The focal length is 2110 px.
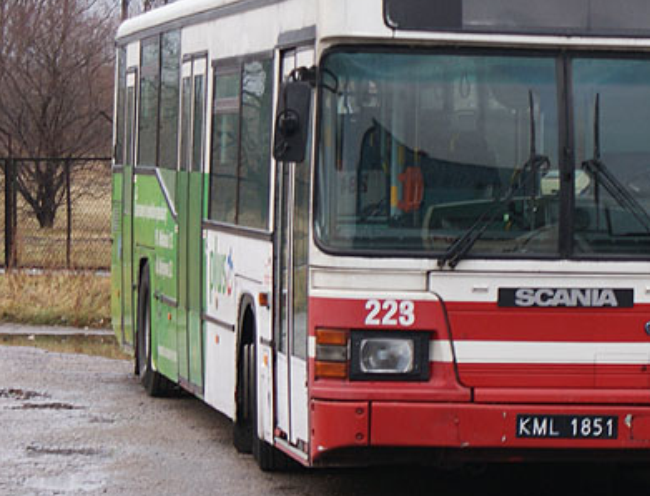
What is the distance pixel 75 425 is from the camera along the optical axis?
15.1 metres

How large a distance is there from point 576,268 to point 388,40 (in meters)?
1.48

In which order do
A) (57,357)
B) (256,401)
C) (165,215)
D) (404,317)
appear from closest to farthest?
(404,317) < (256,401) < (165,215) < (57,357)

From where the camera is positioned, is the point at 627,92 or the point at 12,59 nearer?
the point at 627,92

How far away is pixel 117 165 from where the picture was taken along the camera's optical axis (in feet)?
61.5

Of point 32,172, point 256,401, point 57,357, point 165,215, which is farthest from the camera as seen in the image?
point 32,172

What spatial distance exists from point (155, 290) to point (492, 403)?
21.4 feet

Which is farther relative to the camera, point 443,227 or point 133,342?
point 133,342

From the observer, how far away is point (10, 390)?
1732cm

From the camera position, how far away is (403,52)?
10606 mm

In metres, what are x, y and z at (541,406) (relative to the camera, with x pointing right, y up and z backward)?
(1.07, -0.79, -10.46)

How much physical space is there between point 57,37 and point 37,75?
86cm

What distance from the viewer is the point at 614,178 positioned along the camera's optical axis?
1052 cm

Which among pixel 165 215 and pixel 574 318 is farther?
pixel 165 215

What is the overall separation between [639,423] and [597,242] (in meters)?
0.92

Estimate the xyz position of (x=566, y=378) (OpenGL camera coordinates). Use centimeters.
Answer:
(120, -65, -1049)

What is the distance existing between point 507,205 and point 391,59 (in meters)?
0.94

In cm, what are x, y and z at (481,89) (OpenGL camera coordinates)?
(78, 80, -1057)

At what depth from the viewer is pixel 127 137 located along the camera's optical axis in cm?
1803

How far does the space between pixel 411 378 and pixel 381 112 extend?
133 cm

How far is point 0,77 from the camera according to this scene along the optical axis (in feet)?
138

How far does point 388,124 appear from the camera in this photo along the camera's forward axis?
34.6 ft

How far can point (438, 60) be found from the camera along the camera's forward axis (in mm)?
10585
